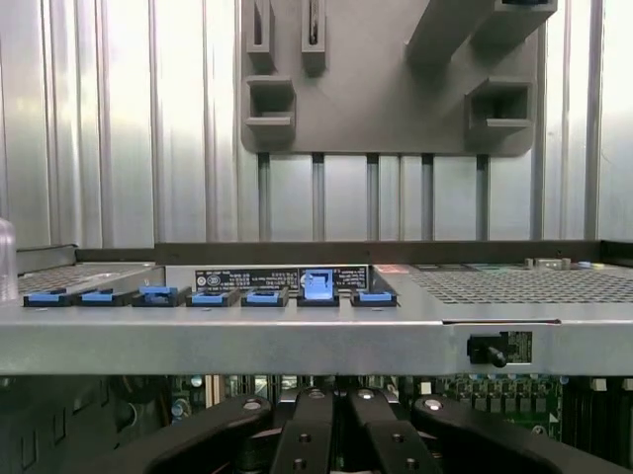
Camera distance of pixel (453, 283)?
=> 7.5 in
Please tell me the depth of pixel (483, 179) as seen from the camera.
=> 11.1 in
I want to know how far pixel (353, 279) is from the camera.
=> 10.6 in
